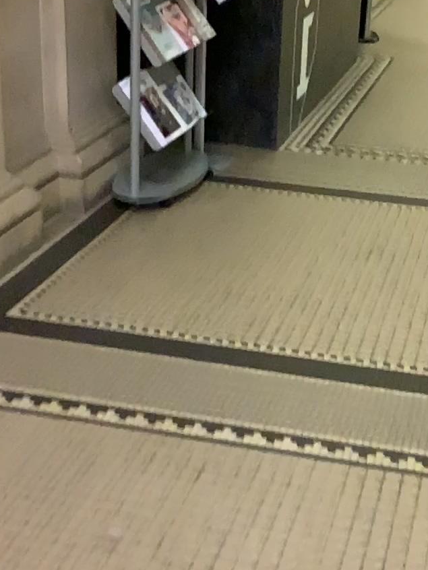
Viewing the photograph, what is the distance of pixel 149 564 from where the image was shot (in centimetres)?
229

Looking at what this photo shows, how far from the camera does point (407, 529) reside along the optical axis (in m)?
2.40

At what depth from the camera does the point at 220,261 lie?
3.86 meters

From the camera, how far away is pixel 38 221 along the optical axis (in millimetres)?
4080

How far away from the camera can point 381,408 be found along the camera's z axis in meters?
2.91

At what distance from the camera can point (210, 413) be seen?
2880 millimetres

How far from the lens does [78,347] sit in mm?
3202

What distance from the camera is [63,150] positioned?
4.28m

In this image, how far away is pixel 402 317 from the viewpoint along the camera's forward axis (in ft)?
11.3
